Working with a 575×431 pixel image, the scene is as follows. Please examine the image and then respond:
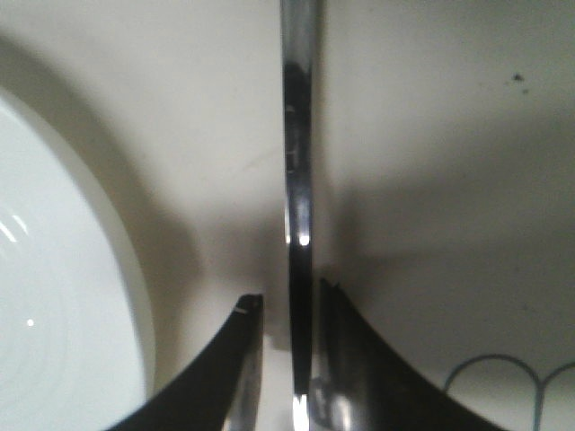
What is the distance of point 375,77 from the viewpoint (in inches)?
4.36

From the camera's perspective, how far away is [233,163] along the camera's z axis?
0.12 m

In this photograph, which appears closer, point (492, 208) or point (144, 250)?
point (492, 208)

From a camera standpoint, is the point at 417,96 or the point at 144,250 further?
the point at 144,250

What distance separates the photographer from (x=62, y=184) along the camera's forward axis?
0.13m

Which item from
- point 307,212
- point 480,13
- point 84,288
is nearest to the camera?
point 480,13

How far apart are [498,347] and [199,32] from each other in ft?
0.38

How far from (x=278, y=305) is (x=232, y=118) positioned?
56mm

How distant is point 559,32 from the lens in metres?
0.10

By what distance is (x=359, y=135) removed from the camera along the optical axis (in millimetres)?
115

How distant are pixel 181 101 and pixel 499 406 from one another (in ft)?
0.40

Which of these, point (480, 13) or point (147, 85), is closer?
point (480, 13)

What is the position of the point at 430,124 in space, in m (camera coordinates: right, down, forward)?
(0.036, -0.020, 0.110)

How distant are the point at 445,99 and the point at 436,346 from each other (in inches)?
2.60

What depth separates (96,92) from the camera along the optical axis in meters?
0.13

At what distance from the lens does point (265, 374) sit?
0.14 m

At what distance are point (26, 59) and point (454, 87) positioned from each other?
120 mm

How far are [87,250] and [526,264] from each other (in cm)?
12.5

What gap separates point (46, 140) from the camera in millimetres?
118

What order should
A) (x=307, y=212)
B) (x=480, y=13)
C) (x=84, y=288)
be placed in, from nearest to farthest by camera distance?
1. (x=480, y=13)
2. (x=307, y=212)
3. (x=84, y=288)

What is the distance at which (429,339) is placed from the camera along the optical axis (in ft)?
0.40

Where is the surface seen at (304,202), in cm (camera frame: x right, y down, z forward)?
(0.5, -0.1, 12.1)

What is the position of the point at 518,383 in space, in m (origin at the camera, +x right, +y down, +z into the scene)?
(0.063, 0.048, 0.119)
